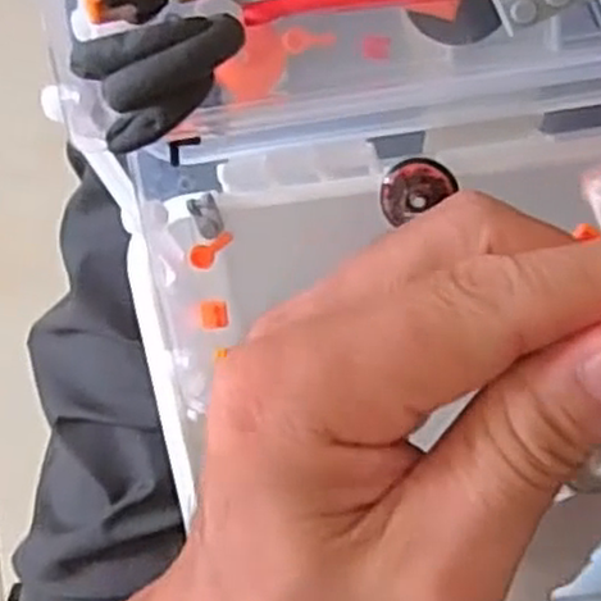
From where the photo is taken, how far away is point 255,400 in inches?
7.02

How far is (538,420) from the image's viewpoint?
17.9 centimetres

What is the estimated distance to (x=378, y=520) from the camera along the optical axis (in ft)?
0.592

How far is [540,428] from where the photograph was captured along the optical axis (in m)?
0.179

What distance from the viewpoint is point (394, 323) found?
0.580 feet

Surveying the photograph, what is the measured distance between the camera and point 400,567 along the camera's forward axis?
17.6cm

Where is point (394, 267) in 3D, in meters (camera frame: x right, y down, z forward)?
(0.021, -0.008, 0.198)

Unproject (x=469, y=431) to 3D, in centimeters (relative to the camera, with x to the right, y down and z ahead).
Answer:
(3.5, 2.6, 18.4)

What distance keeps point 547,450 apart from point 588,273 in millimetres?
36

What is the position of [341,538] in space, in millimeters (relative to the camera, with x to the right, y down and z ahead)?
(8, 45, 179)

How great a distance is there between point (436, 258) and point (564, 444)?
0.154ft

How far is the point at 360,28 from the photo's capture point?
25.3 centimetres

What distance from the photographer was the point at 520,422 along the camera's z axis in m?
0.179

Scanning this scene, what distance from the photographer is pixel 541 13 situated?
0.604 feet
